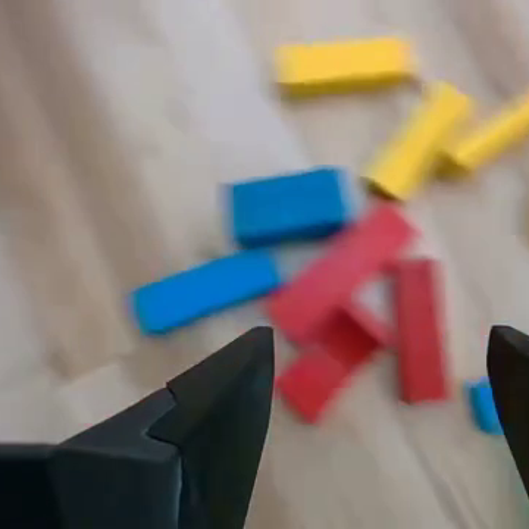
Once the image is turned upside down by a half-turn rotation, is the red bar at pixel (365,249) on the right or left of the blue block at pixel (237,278)?
[a] right [b] left

[b]

On the horizontal interval spanning the centers of the red bar at pixel (365,249) and the blue block at pixel (237,278), which end, right or left, is the blue block at pixel (237,278) at?
[a] right [b] left

[b]

